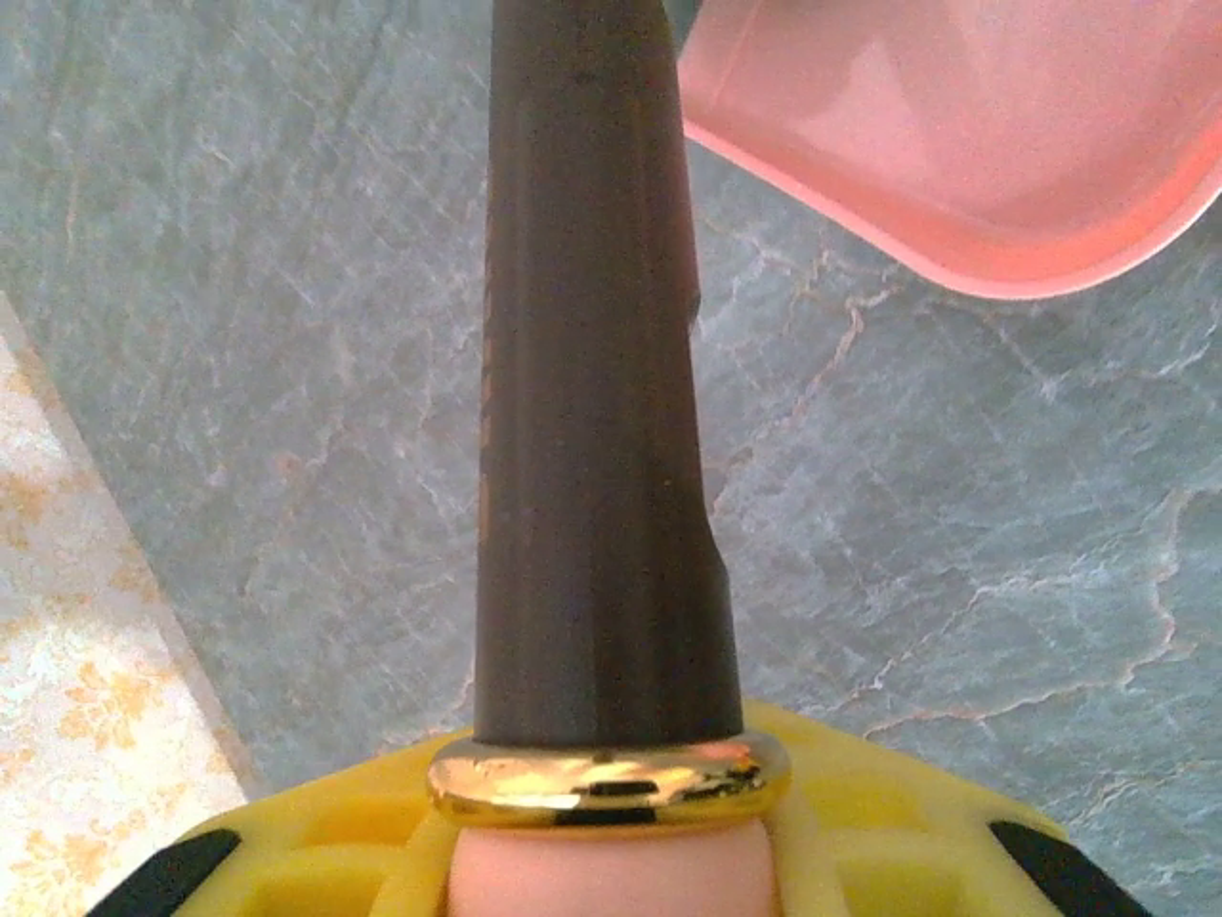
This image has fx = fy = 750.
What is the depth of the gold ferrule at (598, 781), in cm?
6.0
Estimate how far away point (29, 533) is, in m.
0.47
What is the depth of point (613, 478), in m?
0.07
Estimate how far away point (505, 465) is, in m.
0.07
